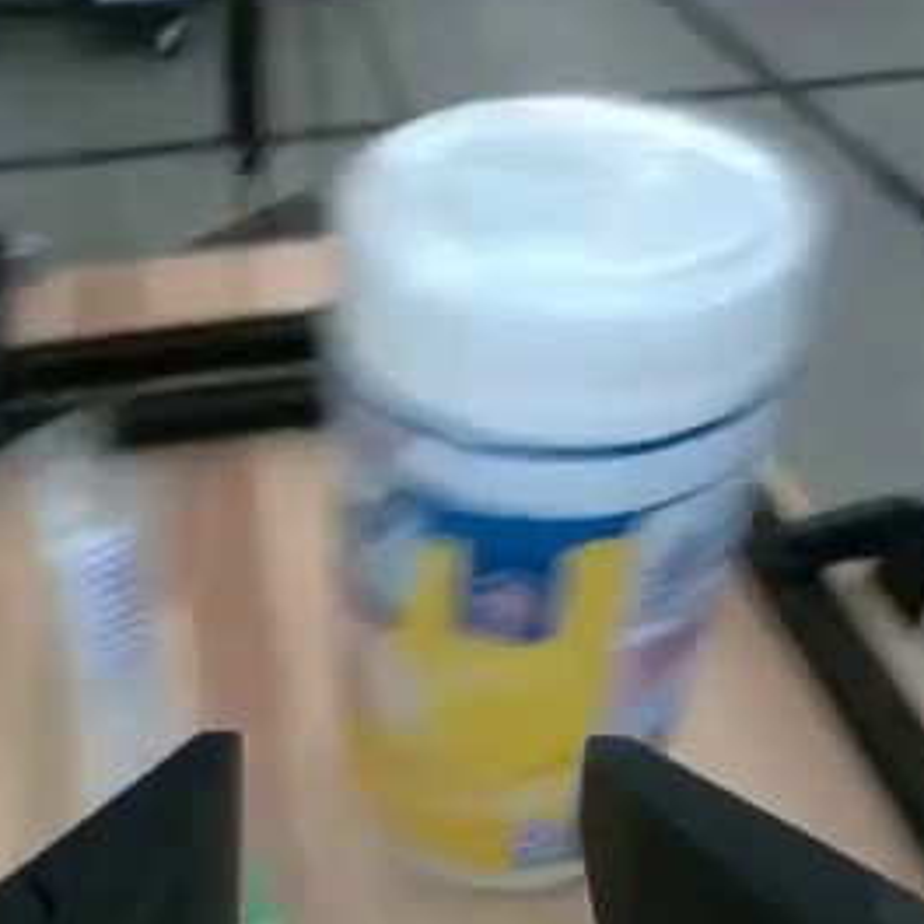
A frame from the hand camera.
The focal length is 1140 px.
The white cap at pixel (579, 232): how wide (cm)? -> roughly 9.9cm
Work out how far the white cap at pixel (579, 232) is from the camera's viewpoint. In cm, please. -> About 23.5cm.
